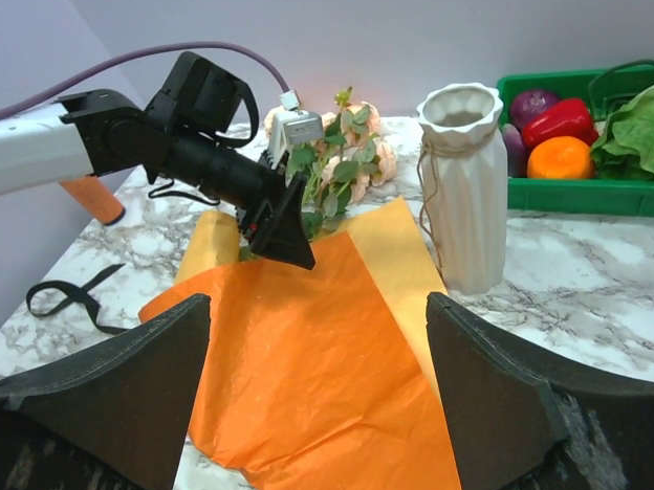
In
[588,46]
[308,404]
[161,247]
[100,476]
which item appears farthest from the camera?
[161,247]

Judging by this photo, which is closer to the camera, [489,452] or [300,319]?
[489,452]

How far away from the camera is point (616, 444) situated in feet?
0.171

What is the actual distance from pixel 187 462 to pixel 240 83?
16.79 inches

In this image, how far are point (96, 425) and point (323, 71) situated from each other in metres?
0.775

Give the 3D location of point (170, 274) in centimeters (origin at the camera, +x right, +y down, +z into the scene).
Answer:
(-25.9, 5.0, 68.3)

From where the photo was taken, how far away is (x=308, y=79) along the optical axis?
789mm

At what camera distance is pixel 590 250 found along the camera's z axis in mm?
487

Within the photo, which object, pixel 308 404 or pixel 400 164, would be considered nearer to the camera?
pixel 308 404

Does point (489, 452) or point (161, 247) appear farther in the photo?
point (161, 247)

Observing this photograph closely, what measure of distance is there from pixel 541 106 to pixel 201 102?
0.482 meters

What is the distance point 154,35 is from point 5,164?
62.2 centimetres

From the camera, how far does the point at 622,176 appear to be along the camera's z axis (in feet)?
1.586

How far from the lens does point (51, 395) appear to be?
0.217 feet

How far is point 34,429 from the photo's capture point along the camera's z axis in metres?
0.062

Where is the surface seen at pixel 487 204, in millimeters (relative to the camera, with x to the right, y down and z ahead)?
(153, -38, 388)

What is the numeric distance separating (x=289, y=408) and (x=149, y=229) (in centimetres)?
49.2

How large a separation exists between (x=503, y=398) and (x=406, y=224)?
0.526 meters

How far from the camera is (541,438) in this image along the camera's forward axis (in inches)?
2.57

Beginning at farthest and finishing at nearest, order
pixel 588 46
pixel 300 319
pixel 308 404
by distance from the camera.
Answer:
pixel 588 46, pixel 300 319, pixel 308 404

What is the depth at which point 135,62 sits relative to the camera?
90.6 centimetres

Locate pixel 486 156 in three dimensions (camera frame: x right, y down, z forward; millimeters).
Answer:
(137, -76, 350)

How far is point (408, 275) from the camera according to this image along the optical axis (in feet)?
1.776
